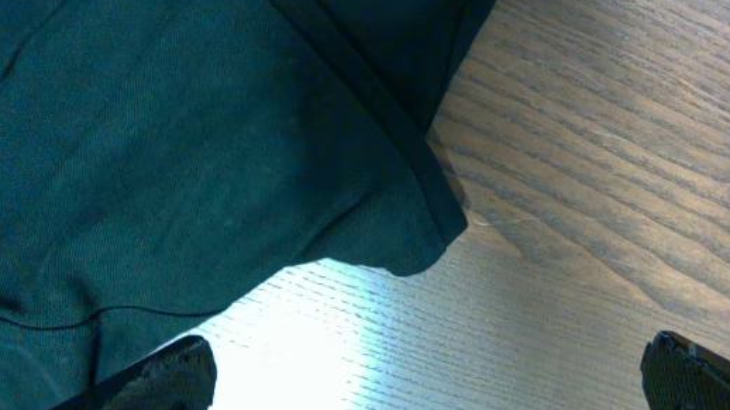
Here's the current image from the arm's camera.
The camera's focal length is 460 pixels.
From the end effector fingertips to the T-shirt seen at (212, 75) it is 0.144 m.
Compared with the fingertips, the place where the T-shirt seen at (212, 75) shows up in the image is higher.
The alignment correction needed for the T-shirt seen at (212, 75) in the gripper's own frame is 0.085 m left and 0.036 m up.
